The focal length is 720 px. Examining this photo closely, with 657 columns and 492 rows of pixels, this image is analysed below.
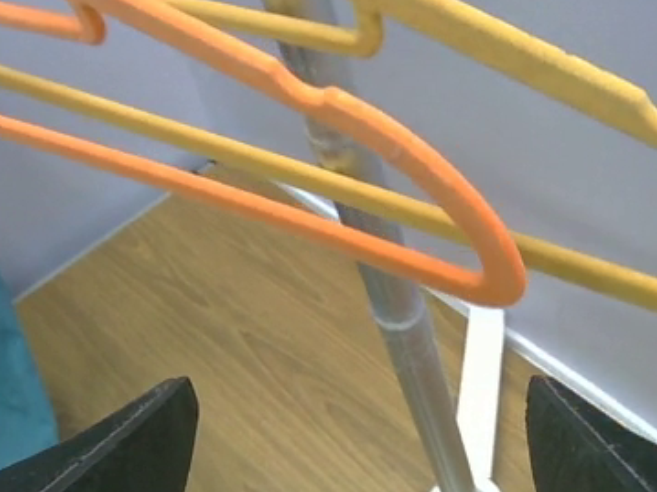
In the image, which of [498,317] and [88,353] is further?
[88,353]

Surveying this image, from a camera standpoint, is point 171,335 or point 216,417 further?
point 171,335

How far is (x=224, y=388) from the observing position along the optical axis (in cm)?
63.4

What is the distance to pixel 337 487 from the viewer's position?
1.785 ft

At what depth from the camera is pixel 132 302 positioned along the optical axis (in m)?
0.734

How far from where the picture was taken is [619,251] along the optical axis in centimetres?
43.7

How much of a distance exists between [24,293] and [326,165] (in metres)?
0.653

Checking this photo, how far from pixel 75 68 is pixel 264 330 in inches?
13.17

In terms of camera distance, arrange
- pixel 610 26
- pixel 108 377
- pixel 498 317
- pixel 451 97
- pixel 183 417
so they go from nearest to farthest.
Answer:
1. pixel 183 417
2. pixel 610 26
3. pixel 451 97
4. pixel 498 317
5. pixel 108 377

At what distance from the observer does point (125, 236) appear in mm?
806

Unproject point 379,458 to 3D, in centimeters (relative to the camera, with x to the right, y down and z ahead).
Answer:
(4.0, 16.6, 55.2)

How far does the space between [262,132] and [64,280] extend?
0.262 m

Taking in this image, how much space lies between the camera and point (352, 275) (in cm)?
68.8

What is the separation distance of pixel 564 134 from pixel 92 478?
375mm

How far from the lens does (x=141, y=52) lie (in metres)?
0.795

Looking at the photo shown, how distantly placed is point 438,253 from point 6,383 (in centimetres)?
36.8

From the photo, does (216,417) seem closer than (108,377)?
Yes

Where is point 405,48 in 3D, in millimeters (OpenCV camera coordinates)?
(53, -134, 499)

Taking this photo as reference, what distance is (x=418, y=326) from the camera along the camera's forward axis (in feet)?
1.042

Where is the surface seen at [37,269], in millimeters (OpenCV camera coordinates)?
(-324, 28, 830)

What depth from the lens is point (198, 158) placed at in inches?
34.54

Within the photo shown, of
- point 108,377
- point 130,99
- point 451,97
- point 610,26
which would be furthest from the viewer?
point 130,99
